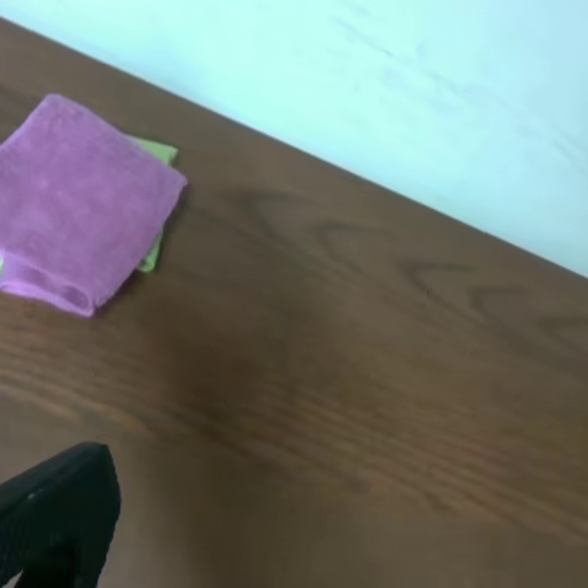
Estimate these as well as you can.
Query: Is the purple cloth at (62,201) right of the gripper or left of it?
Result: Left
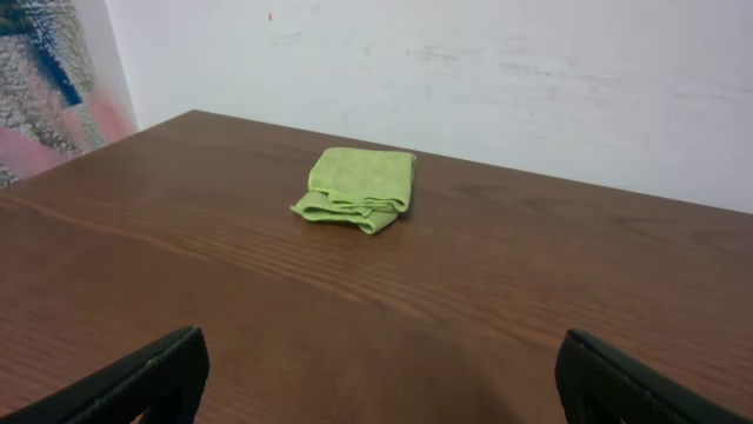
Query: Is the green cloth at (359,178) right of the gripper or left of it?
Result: Left
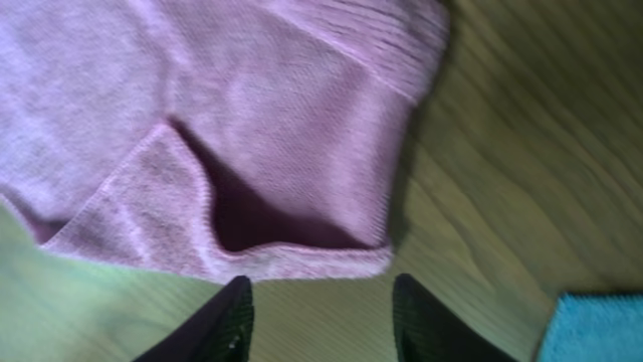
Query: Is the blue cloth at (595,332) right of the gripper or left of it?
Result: Right
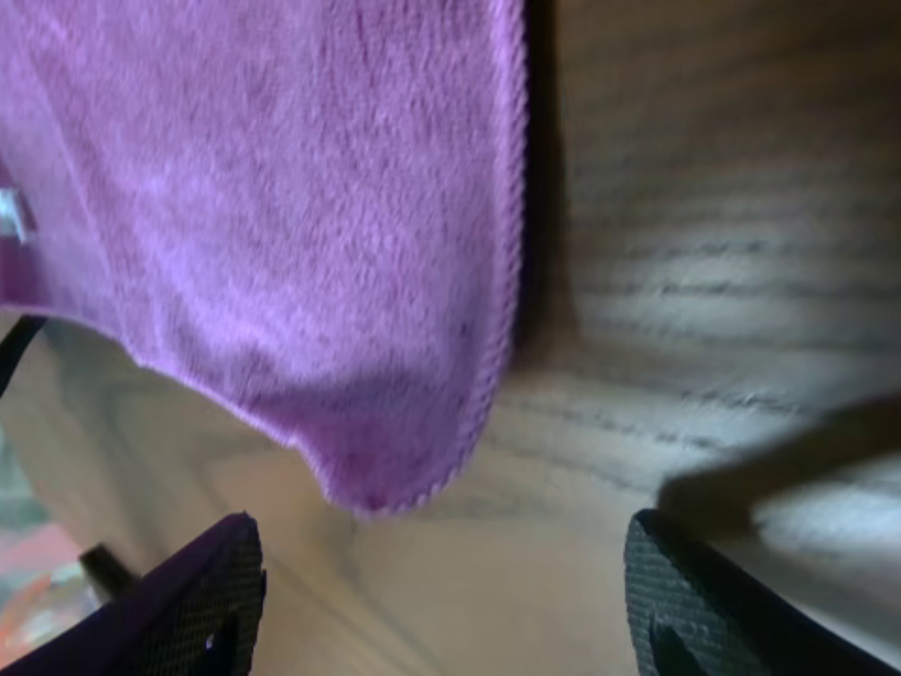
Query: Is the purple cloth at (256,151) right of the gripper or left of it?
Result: Left
